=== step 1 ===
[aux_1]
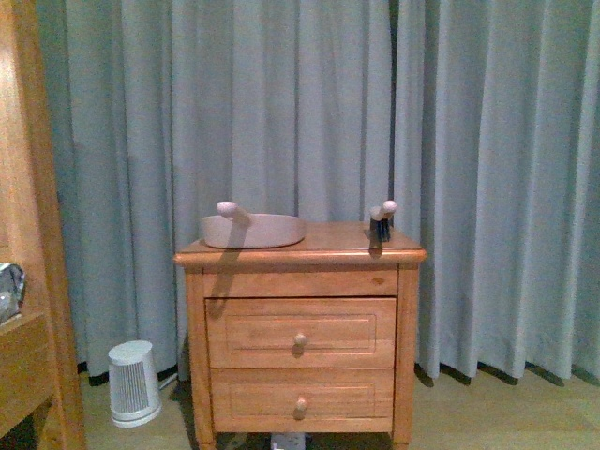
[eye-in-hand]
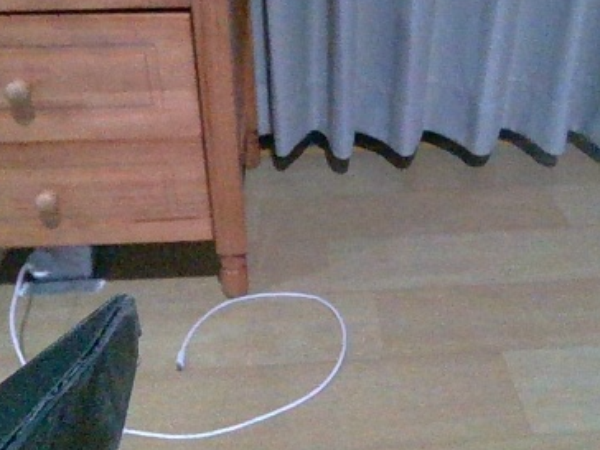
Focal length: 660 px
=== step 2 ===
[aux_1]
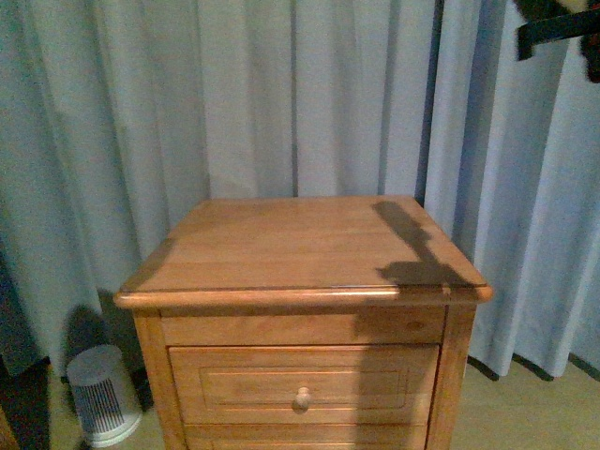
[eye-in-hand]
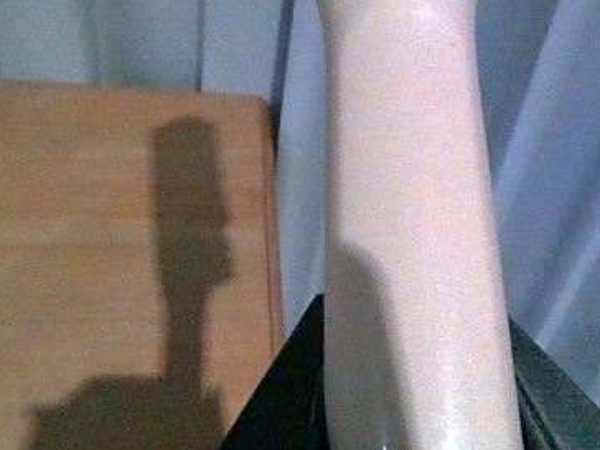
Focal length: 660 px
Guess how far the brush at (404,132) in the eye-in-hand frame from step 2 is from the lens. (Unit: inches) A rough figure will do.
It's roughly 3 in from the lens.

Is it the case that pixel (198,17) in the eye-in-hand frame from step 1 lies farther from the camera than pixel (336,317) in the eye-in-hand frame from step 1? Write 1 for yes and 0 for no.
0

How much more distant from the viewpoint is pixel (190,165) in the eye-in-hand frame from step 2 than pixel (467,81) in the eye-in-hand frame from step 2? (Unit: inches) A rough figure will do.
It's 18 in farther away.

